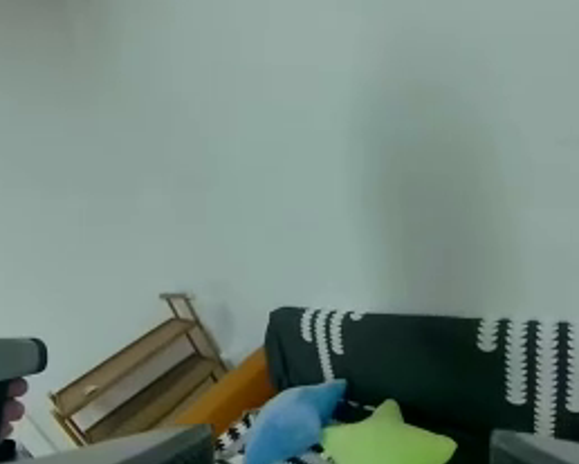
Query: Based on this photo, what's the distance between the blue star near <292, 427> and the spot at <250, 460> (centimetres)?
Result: 15.2
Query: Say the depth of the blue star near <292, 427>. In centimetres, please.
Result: 79.2
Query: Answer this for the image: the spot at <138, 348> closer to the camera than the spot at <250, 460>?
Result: no
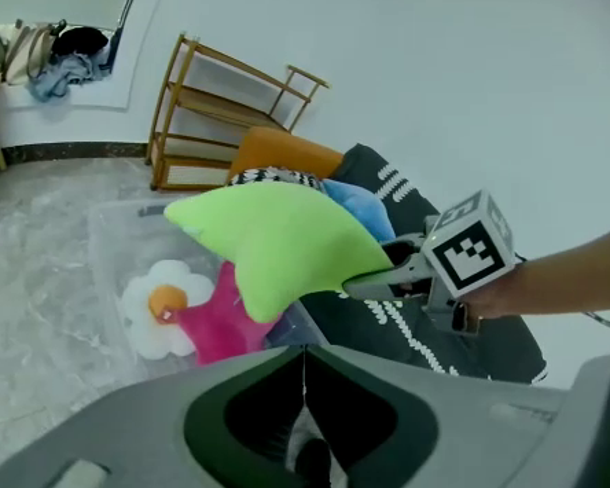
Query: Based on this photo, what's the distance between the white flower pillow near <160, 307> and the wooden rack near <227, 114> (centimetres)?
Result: 85.6
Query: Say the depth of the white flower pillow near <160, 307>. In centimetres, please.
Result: 55.0
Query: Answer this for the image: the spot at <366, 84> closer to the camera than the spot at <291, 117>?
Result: yes
